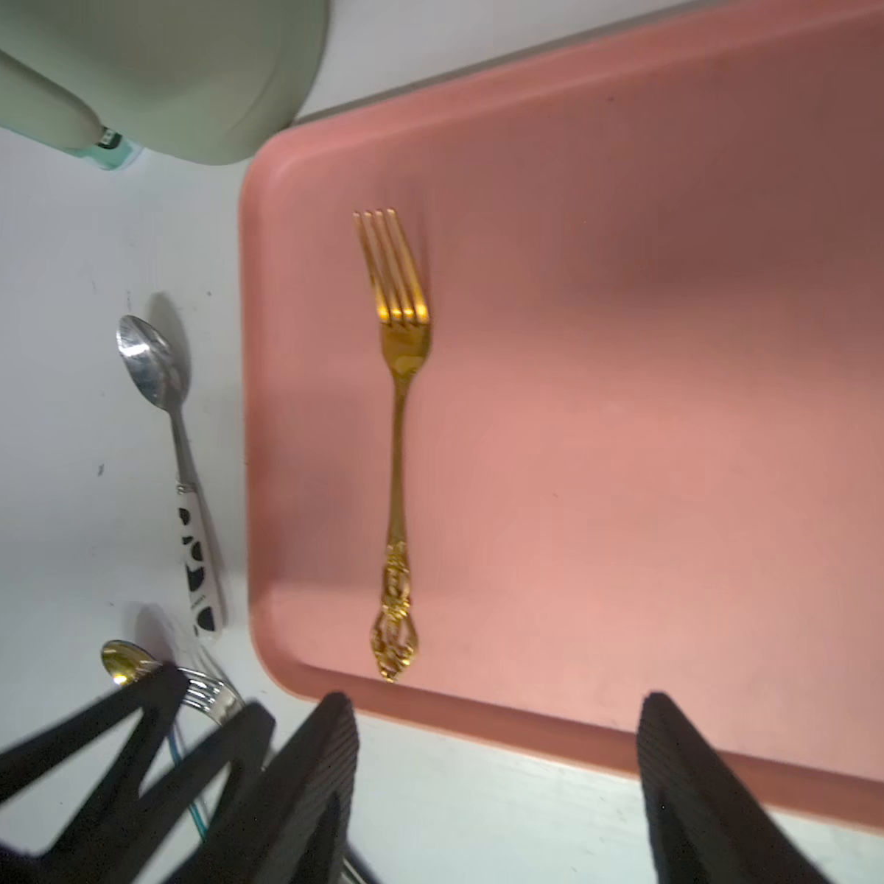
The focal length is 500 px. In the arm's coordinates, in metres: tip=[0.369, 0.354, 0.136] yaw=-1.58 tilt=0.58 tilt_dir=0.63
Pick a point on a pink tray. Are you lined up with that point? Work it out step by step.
Pink tray: pixel (804, 407)
Going straight down, the gripper lands at: (602, 566)
Offset right in the image ≈ 0.072 m
Offset up in the image ≈ 0.062 m
Image right, in the arm's axes = (cos(yaw), sin(yaw)) = (cos(-1.58), sin(-1.58)) = (-0.009, -1.000)
Image up, in the arm's axes = (-sin(yaw), cos(yaw)) = (1.000, -0.009)
Move = offset right · image right + offset up · image up = 0.072 · (-0.009, -1.000) + 0.062 · (1.000, -0.009) = (0.061, -0.073) m
New position = tip + move = (0.369, 0.354) + (0.061, -0.073) = (0.430, 0.281) m
Length of the move = √(0.061² + (-0.073)²) = 0.095 m
Lined up (within 0.02 m)? 0.095 ≥ 0.02, so no
